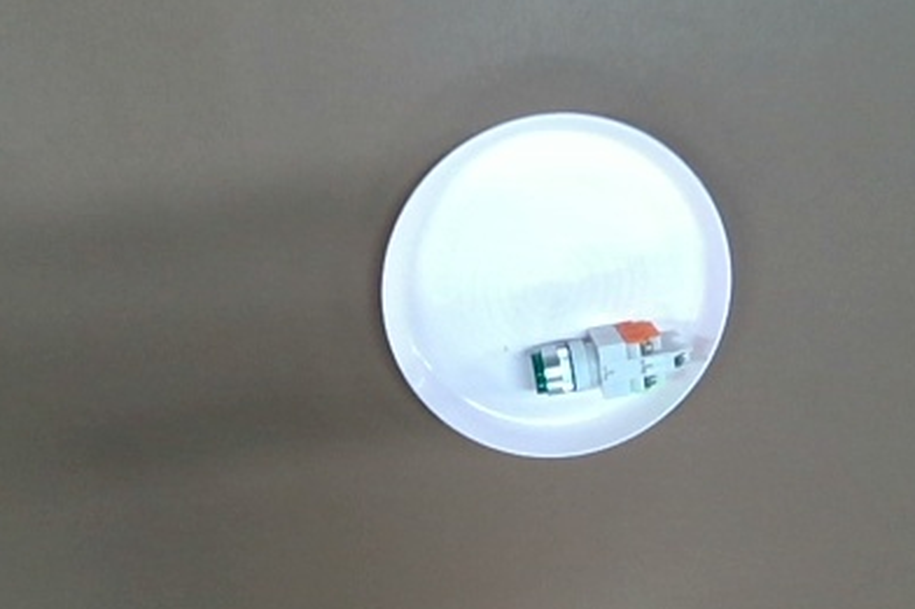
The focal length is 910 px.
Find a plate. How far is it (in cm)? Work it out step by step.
Location: (563, 225)
Opposite edges: (383, 285), (729, 285)
Apparent size = 729 - 383 = 346 px
Physical size: about 18.5 cm
Depth = focal length * physical size / apparent size = 910 * 18.5 / 346 = 48.7 cm
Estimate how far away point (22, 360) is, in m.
0.504
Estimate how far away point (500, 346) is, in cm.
50.2
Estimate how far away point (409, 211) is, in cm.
46.7
